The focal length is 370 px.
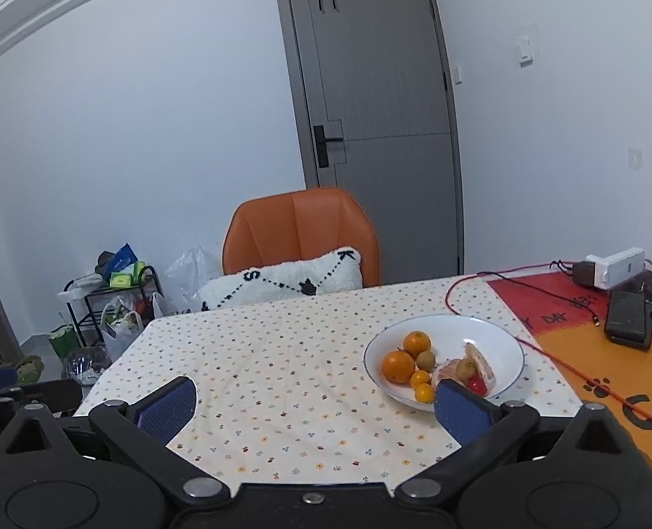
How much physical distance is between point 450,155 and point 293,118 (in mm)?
897

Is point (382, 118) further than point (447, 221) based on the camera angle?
No

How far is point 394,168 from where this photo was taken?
2.006 m

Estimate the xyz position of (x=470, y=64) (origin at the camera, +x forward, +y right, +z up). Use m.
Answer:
(1.540, 0.707, 0.988)

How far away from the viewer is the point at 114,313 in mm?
1901

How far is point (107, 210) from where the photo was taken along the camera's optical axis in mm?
2015

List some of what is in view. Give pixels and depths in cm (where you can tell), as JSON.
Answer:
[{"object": "white bowl", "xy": [498, 334], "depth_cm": 46.7}, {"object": "flowered tablecloth", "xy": [283, 362], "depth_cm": 54.4}, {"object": "red cable", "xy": [602, 387]}]

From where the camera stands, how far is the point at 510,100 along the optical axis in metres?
1.263

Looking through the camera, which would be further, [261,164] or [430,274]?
[430,274]

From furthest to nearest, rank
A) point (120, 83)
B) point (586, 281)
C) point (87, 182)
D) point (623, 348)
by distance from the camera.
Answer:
point (87, 182) → point (120, 83) → point (586, 281) → point (623, 348)

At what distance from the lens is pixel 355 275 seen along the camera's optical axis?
3.562ft

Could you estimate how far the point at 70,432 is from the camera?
69mm

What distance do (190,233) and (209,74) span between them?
936 mm

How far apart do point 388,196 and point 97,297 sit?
6.157 ft

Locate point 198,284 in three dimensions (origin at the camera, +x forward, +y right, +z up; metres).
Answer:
(1.908, -0.678, -0.099)

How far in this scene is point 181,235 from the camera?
2089 millimetres

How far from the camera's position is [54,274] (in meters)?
2.118

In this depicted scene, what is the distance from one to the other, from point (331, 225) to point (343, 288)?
22.1 cm
